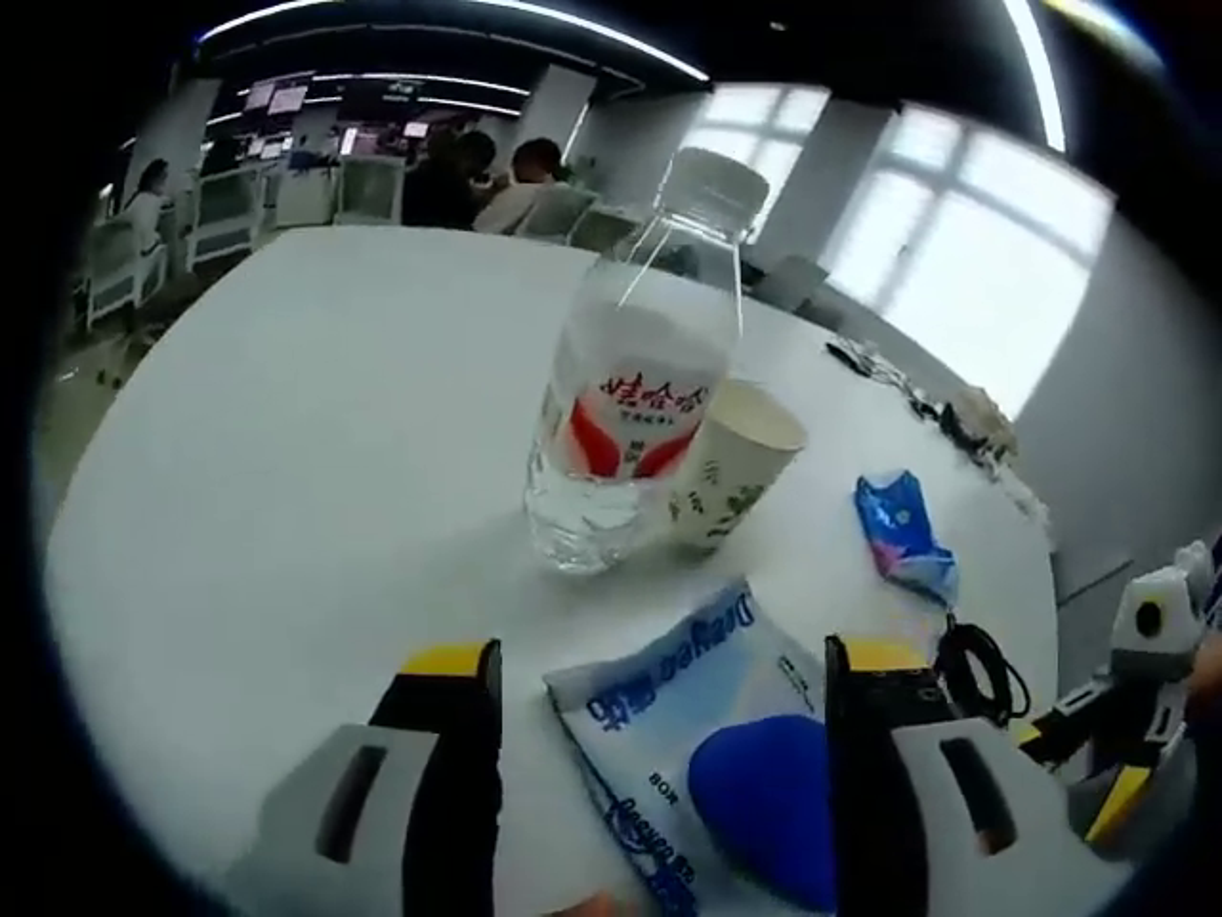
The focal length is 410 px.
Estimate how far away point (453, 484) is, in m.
0.19
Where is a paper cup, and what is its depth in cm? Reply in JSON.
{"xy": [749, 438], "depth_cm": 17.0}
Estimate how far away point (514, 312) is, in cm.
39.7
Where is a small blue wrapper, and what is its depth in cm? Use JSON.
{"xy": [909, 558], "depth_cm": 26.7}
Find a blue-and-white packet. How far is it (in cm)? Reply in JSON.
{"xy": [638, 711], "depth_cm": 12.9}
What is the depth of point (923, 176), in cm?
166.5
